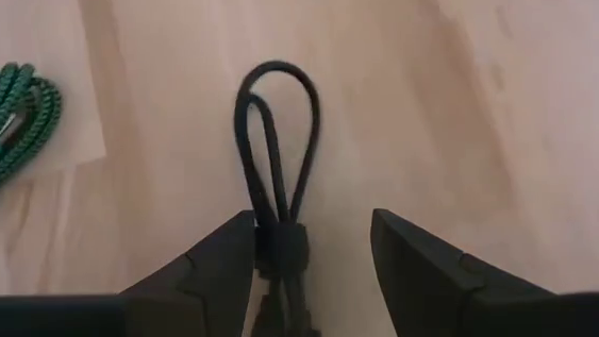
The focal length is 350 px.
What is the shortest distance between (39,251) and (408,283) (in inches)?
5.11

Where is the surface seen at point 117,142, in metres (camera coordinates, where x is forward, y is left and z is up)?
(0.129, 0.070, 0.010)

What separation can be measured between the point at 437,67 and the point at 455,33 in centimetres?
1.5

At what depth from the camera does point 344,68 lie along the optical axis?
0.425ft

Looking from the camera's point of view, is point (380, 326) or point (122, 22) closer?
point (380, 326)

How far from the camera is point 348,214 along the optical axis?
0.398 feet

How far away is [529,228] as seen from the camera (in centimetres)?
11.9

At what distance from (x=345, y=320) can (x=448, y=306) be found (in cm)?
5.6

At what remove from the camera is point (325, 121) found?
127mm

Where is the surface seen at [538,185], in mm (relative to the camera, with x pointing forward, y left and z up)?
(120, -81, -6)

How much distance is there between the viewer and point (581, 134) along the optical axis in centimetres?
12.2

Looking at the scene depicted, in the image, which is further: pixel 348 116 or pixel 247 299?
pixel 348 116

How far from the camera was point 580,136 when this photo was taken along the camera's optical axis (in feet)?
0.40

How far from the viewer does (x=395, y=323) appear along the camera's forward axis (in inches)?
3.57

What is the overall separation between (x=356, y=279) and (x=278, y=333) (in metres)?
0.03

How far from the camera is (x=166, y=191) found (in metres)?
0.12

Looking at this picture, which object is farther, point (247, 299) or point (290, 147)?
point (290, 147)
